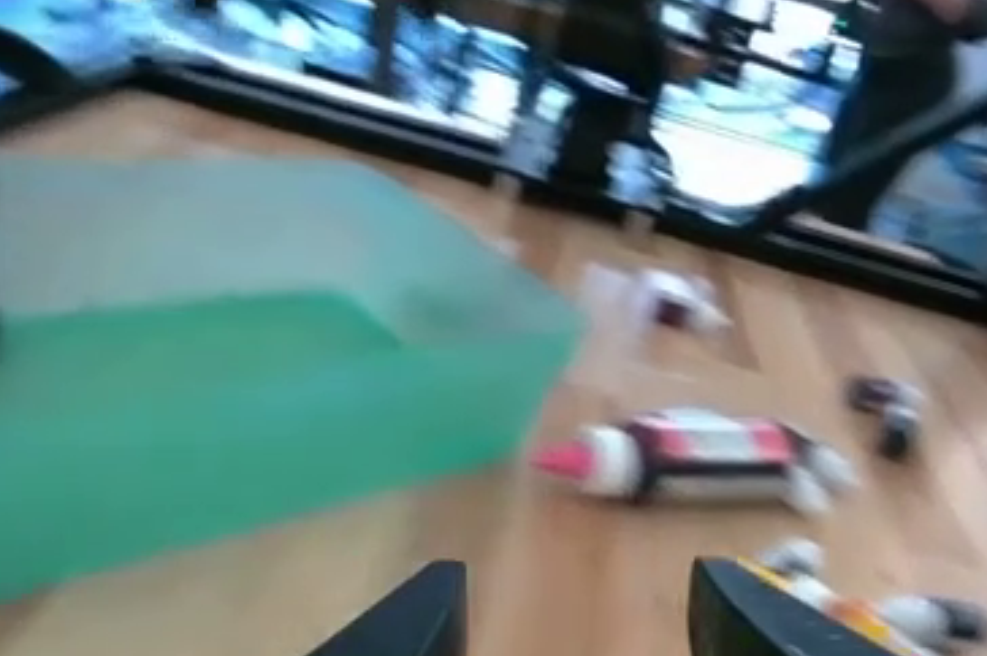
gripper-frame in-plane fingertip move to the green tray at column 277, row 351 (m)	left: 0.119; down: 0.043
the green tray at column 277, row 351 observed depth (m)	0.419
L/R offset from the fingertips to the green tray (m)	left: 0.119
